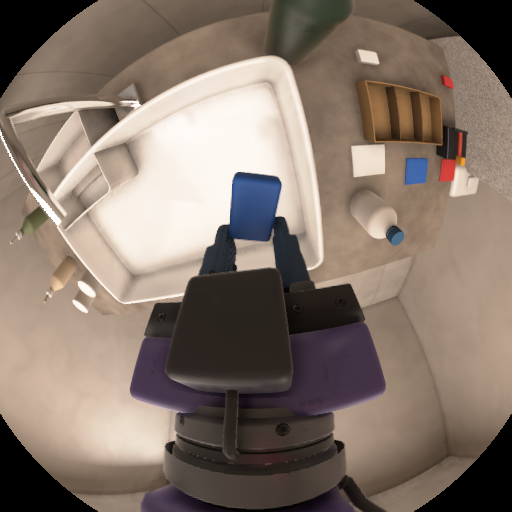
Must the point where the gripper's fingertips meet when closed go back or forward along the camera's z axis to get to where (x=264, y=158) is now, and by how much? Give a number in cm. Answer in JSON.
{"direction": "forward", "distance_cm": 18.1}

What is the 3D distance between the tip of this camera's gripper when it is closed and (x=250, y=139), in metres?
0.264

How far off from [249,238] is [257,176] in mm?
49

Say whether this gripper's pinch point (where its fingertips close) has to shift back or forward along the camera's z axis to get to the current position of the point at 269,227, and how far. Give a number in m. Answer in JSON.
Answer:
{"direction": "back", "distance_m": 0.022}

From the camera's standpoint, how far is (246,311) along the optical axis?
4.5cm

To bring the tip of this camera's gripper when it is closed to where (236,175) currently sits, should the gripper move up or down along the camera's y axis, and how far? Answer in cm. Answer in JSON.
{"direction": "up", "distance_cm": 3.4}

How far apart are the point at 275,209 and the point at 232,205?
3.1 cm

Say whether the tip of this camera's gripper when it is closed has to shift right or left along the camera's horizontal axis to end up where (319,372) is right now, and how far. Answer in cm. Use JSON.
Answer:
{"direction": "right", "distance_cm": 2.2}

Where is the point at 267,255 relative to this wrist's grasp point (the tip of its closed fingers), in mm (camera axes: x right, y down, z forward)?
(30, 18, 282)

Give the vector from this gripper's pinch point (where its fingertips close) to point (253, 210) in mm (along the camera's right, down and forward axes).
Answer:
(0, -13, -32)

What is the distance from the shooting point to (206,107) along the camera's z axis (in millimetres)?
261

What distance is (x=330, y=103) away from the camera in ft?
0.846

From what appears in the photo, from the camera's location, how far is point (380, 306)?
2223mm

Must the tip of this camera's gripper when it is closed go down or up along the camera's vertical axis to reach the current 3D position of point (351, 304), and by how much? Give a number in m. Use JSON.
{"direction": "down", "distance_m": 0.039}

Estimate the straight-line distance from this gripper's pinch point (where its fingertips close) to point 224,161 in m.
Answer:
0.263

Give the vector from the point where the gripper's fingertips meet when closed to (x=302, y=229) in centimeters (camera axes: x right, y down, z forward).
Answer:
(12.2, -4.9, 29.6)

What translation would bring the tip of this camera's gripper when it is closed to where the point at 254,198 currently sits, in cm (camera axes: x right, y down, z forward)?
(0.1, -2.0, -3.8)

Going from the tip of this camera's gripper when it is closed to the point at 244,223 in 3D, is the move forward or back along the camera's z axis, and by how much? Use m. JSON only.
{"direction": "back", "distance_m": 0.025}

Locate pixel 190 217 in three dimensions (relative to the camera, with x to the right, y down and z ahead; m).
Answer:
(-0.162, -0.095, 0.422)

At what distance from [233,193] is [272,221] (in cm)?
3.5
